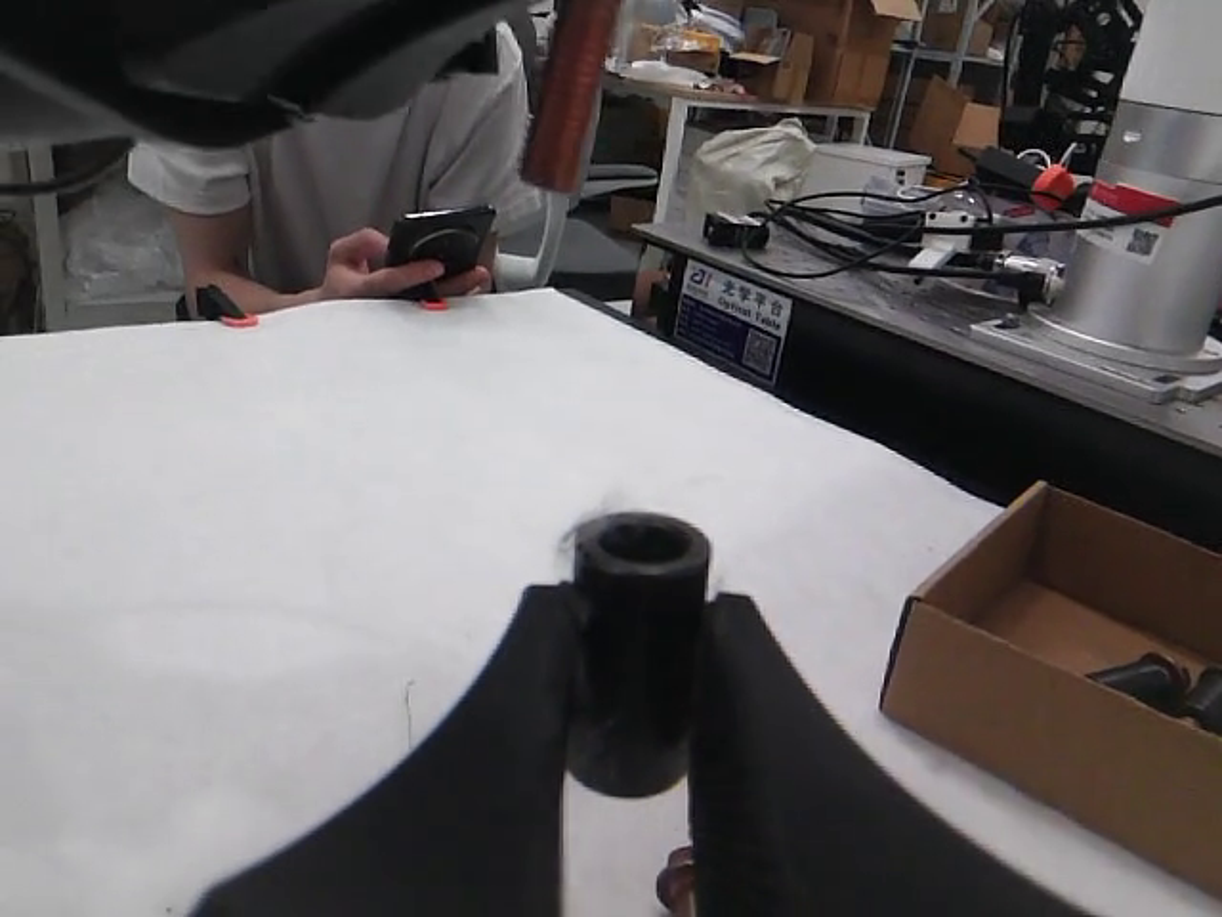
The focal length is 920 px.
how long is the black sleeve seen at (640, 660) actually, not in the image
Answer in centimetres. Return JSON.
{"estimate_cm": 3.6}
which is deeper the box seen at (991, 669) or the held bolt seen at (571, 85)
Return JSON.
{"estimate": "box"}
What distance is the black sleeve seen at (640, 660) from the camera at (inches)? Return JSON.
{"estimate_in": 4.4}
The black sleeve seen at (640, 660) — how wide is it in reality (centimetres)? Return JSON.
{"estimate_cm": 1.4}
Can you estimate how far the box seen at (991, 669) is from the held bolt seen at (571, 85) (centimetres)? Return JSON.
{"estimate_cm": 25.9}
